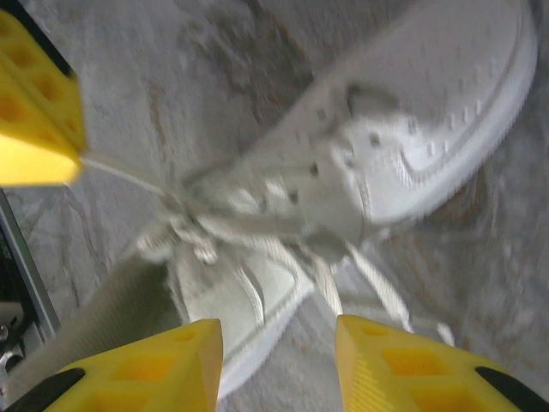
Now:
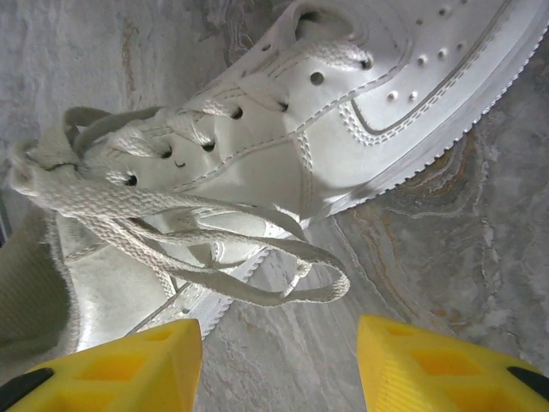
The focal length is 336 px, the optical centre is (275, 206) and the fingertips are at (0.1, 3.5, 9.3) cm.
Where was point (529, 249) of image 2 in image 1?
[543, 258]
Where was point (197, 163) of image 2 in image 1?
[286, 212]
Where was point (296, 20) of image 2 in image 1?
[346, 93]
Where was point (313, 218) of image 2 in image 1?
[366, 248]
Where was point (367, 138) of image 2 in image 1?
[412, 182]
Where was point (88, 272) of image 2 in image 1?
[205, 308]
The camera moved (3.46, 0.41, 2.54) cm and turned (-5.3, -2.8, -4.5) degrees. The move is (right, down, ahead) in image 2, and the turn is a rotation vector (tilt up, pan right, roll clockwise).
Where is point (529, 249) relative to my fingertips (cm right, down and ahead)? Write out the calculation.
Same point in image 1: (543, 258)
Lens distortion: small
Corrected for the turn = (543, 258) rotated by (5.3, 2.8, 4.5) degrees = (563, 250)
Disparity in x = 563 − 529 = 34 px
Pixels from centre = 563 − 275 = 288 px
Depth = (focal length × move right − pixels from centre × move ahead) / disparity = (336 × 3.46 − 288 × 2.54) / 34 = (1162.56 − 731.52) / 34 = 431.04 / 34 = 12.7 cm
Right of the camera ≈ 9.8 cm
Down from the camera ≈ 1.6 cm
Offset = (right, down, depth) − fingertips = (9.8, 1.6, 12.7) − (0.1, 3.5, 9.3) = (9.7, -1.9, 3.4) cm
Is that point where the fingertips would close? no
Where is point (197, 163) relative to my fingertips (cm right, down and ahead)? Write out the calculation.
Same point in image 1: (286, 212)
Lens distortion: small
Corrected for the turn = (286, 212) rotated by (5.3, 2.8, 4.5) degrees = (303, 182)
Disparity in x = 303 − 197 = 106 px
Pixels from centre = 303 − 275 = 28 px
Depth = (focal length × move right − pixels from centre × move ahead) / disparity = (336 × 3.46 − 28 × 2.54) / 106 = (1162.56 − 71.12) / 106 = 1091.44 / 106 = 10.3 cm
Right of the camera = (x − centre x) × depth / focal length = (197 − 275) × 10.3 / 336 = -2.4 cm
Down from the camera = (y − centre y) × depth / focal length = (163 − 206) × 10.3 / 336 = -1.3 cm
Offset = (right, down, depth) − fingertips = (-2.4, -1.3, 10.3) − (0.1, 3.5, 9.3) = (-2.5, -4.8, 1.0) cm
Is that point where the fingertips would close? no
